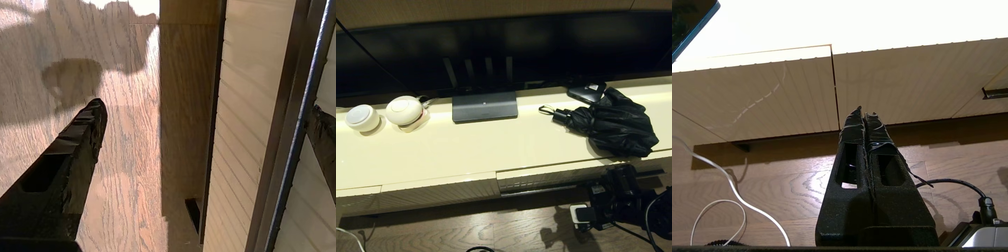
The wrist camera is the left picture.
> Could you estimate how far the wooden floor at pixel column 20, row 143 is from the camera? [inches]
Approximately 16.2in.
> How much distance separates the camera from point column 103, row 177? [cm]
About 47.0cm from the camera.
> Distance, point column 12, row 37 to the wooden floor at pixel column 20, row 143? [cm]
My estimate is 15.3cm.
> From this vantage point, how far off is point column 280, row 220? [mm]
185mm or so.
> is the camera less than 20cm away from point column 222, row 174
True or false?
False.
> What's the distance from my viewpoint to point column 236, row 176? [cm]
27.8cm, roughly.
